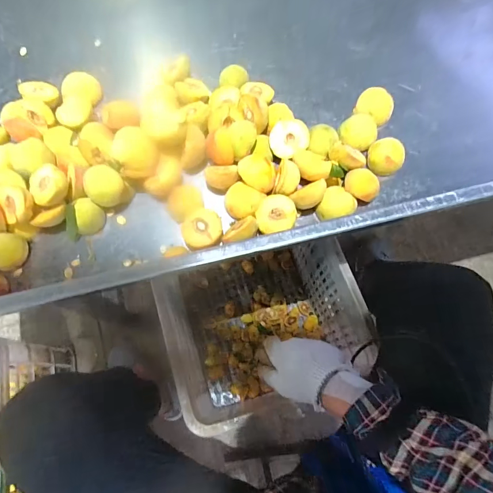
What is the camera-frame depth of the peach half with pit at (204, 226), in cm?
48.5
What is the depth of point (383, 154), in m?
0.496
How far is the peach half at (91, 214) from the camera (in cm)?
49.9
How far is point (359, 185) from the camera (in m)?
0.480
